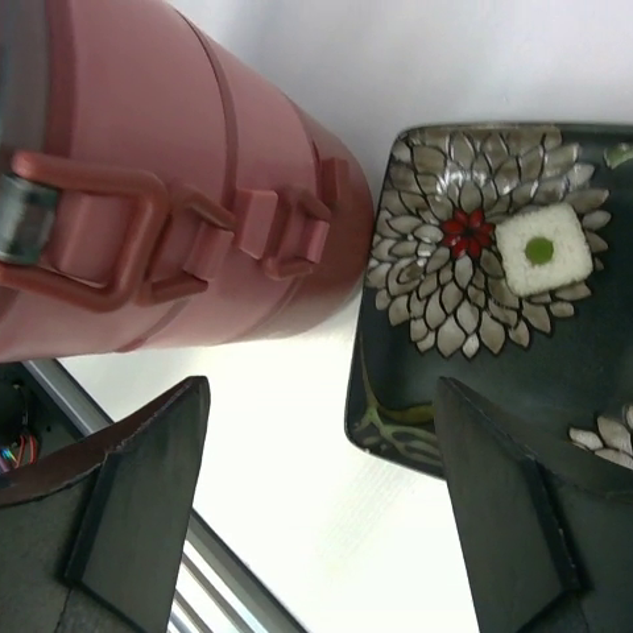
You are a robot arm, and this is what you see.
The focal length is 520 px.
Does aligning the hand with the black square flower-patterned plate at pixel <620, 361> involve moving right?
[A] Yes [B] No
A
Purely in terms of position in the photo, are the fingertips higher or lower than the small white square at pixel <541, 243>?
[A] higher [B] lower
B
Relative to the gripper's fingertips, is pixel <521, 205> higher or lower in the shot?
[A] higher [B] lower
A
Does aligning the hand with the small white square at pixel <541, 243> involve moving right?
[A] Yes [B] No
A
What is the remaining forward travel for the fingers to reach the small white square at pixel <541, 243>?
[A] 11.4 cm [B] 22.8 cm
A
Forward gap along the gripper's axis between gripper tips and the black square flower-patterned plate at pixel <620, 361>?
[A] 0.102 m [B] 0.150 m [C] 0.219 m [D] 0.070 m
D
